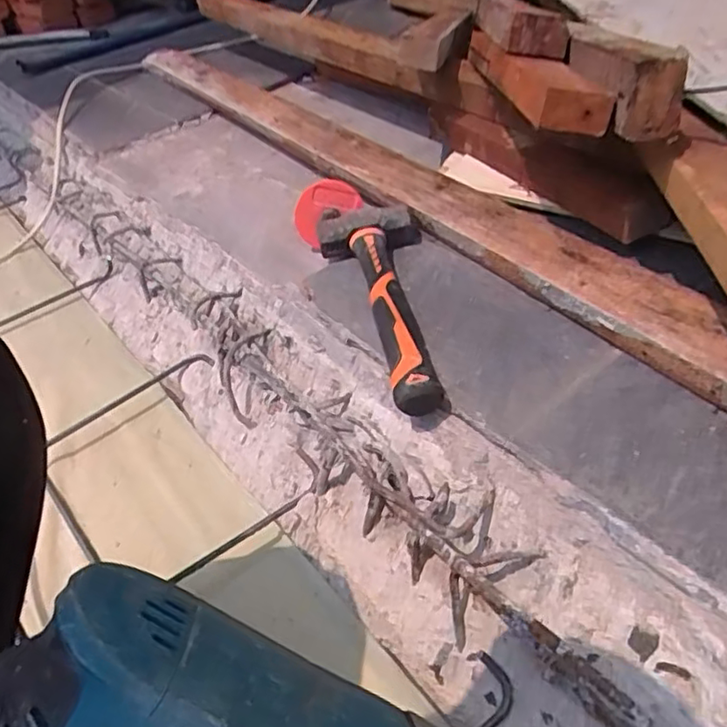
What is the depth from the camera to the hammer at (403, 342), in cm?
61.6
